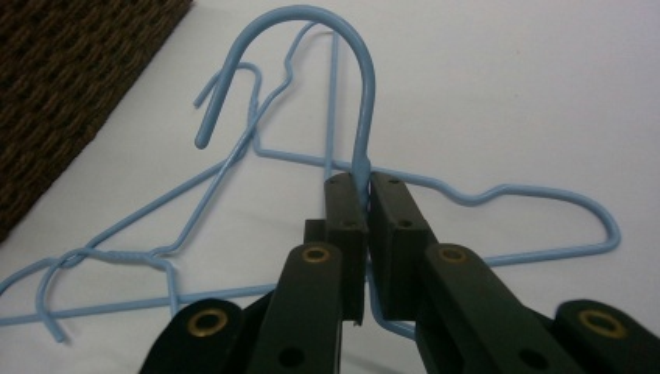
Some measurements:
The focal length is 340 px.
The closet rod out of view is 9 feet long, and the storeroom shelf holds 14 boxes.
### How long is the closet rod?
9 feet

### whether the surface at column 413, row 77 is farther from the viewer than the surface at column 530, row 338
yes

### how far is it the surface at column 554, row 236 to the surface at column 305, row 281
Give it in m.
0.163 metres

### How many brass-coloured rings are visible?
There are four brass-coloured rings.

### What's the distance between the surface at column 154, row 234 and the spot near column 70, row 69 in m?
0.160 metres

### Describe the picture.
A black gripper holds a light blue wire hanger above a white surface where more blue wire hangers lie, with a brown woven item in the corner.

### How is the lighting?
Fairly dim

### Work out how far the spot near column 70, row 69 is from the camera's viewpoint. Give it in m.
0.272 metres

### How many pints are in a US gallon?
8 pints

